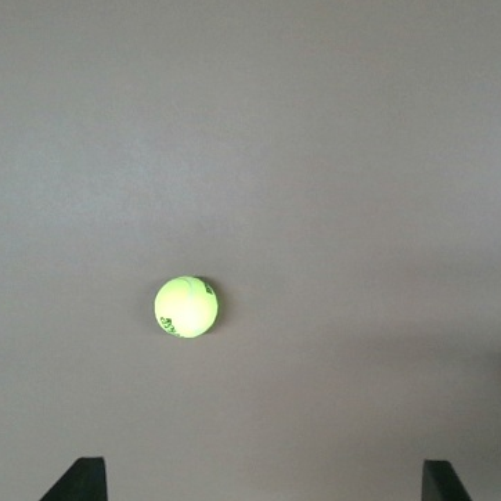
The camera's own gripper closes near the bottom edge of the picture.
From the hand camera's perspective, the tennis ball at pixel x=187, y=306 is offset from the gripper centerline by 0.5 centimeters up.
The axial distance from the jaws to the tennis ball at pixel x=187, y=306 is 42.2 centimeters.
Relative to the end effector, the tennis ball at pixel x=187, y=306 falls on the left.
